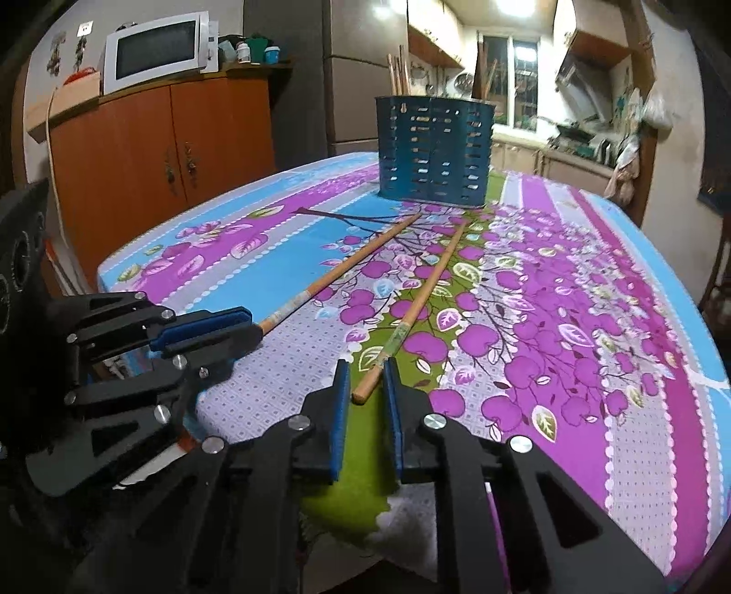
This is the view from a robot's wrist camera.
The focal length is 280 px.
Prompt: Please tell me whether the surface at (356,500) or the surface at (367,270) is farther from the camera.
Response: The surface at (367,270) is further away.

Prompt: Need depth of the surface at (526,201) from the camera. Use meters.
Response: I'd say 0.38 metres.

Prompt: Does the surface at (430,245) appear closer to the camera than the surface at (138,368) in this picture?
Response: No.

Prompt: Is the surface at (214,276) farther from the camera than the surface at (429,310), or is it the other way around?
Response: It's the surface at (214,276).

Prompt: How far do you reckon the surface at (138,368) is from the surface at (430,245)? Use meters.
Response: Straight line: 0.25 metres.

